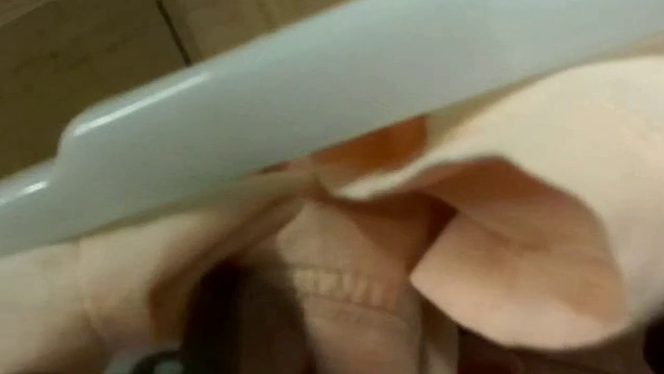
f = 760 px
The range from the camera to point (109, 130) is 12.8 centimeters.
The distance from the camera to point (82, 300) is 12.9 centimeters.
Of point (200, 6) and point (404, 114), nearest the camera position is point (404, 114).
Of point (27, 153) and point (345, 178), the camera is closer to point (345, 178).
Point (662, 195) lies at roughly 8.8 centimeters from the camera.
The actual distance between point (82, 300) and point (27, 153) is close to 13.6 centimeters.
